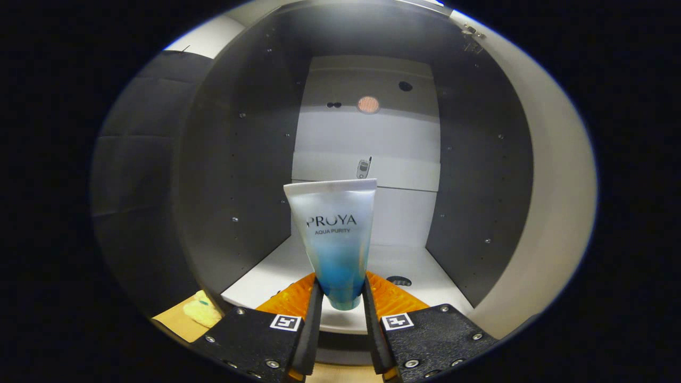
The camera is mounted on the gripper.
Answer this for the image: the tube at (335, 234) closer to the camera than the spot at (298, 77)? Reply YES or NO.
YES.
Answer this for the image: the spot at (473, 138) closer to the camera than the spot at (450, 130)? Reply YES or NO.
YES.
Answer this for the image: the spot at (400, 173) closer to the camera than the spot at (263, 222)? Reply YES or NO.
NO.
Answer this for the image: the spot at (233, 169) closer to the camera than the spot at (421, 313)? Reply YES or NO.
NO.
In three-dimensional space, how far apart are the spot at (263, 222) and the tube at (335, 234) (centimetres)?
23.2 centimetres.
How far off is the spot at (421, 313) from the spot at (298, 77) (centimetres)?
47.1 centimetres.
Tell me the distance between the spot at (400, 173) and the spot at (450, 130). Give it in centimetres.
15.3 centimetres.
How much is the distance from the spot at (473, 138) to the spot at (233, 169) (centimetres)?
35.3 centimetres.
